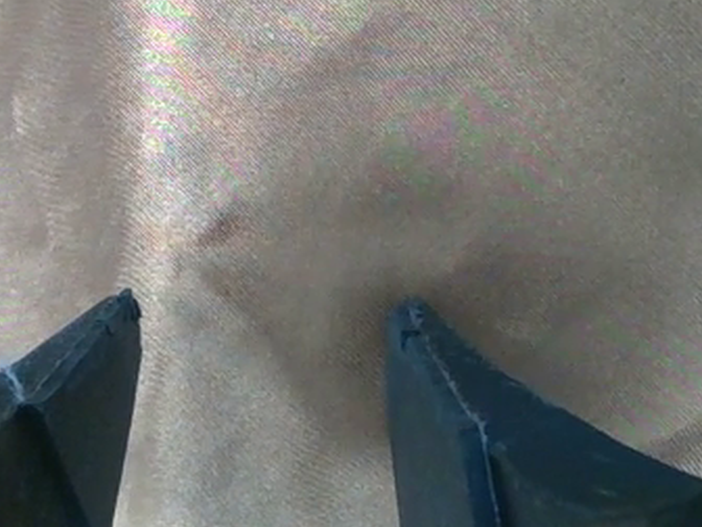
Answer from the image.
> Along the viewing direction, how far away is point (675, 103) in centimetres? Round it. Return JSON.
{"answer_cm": 12}
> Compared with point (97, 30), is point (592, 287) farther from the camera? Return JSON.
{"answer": false}
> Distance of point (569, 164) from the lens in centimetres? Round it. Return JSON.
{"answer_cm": 13}
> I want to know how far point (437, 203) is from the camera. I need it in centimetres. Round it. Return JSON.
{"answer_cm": 14}
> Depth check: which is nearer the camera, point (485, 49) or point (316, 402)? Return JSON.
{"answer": "point (485, 49)"}
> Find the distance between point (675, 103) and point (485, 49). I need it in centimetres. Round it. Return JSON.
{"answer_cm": 3}
